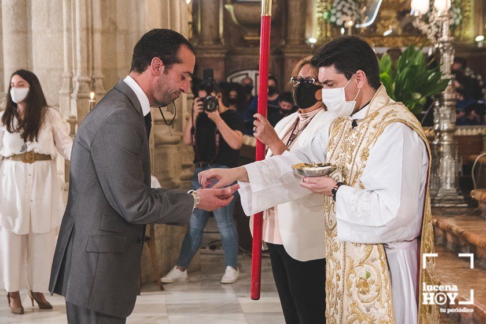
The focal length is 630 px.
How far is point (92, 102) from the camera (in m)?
5.188
